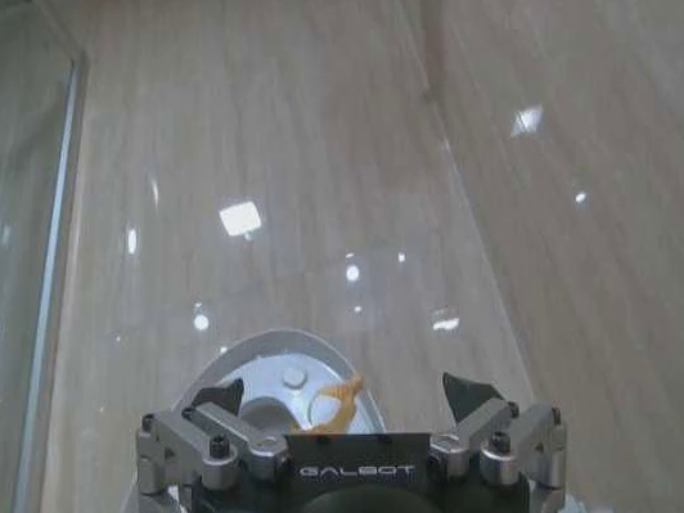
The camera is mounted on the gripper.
Camera-to-pixel (126,154) range, in millimetres? -> The camera is 1213 millimeters from pixel (126,154).
I want to know how far pixel (225,80) is from the camera. (in millimetres) -> Its depth is about 1266 millimeters.
Pixel (205,301) vs pixel (27,84): is the first one nearer the camera? -> yes
Relative to the camera, is pixel (550,320) farther off than pixel (23,221)? -> no
Looking at this photo, what's the depth of pixel (66,174), in millimetres? -> Maybe 1169 millimeters.
